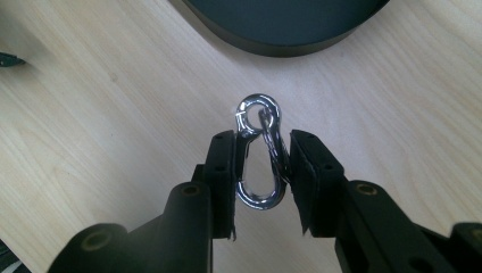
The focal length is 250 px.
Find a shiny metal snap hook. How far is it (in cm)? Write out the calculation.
Location: (259, 201)
Edges: (262, 94), (262, 209)
Apparent size = 209 - 94 = 115 px
Real size ~ 4.4 cm
Depth = focal length * real size / apparent size = 250 * 4.4 / 115 = 9.6 cm
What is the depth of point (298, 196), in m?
0.091
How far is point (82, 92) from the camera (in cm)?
18.1
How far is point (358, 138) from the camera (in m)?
0.173
